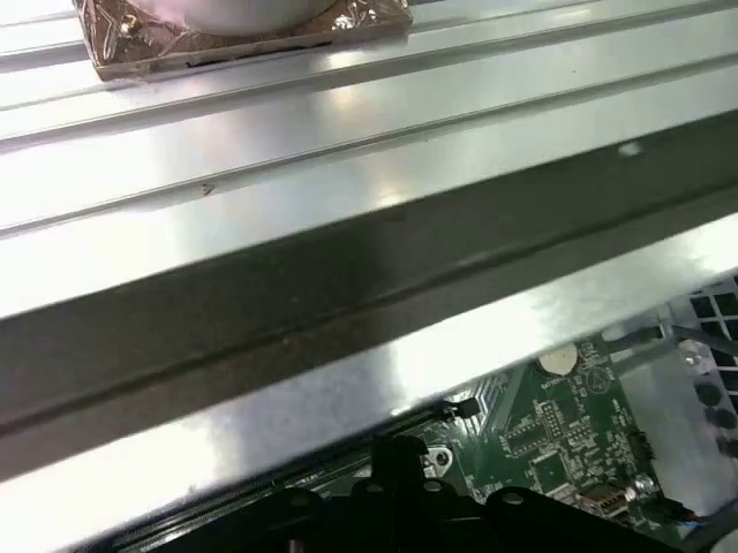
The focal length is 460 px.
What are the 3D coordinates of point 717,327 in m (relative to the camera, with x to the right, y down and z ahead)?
(0.177, 0.023, 0.228)

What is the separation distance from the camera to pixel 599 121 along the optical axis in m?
0.26

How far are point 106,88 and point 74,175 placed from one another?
45 millimetres

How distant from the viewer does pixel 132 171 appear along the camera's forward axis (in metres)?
0.21

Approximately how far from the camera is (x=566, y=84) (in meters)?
0.27

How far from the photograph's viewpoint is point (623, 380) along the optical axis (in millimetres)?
232

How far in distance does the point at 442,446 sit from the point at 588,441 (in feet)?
0.23

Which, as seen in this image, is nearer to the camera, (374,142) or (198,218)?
(198,218)

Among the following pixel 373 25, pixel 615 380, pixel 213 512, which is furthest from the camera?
pixel 373 25

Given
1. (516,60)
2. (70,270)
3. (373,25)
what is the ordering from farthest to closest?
(516,60)
(373,25)
(70,270)

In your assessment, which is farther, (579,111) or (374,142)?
(579,111)

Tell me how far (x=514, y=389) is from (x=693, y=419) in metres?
0.11

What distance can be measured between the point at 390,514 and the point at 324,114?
0.629 ft

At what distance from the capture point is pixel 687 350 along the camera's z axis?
24.0 cm

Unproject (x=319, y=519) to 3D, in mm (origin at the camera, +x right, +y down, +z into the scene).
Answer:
(-10, 54, 102)

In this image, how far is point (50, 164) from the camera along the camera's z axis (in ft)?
0.66

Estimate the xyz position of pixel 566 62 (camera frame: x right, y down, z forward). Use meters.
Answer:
(0.119, -0.130, 0.269)

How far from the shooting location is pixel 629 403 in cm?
21.5

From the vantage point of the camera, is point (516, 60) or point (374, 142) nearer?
point (374, 142)

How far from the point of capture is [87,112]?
0.683 feet

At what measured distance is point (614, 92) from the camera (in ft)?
0.90

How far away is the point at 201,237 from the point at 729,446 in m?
0.29

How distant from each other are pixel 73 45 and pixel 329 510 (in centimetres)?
23.3
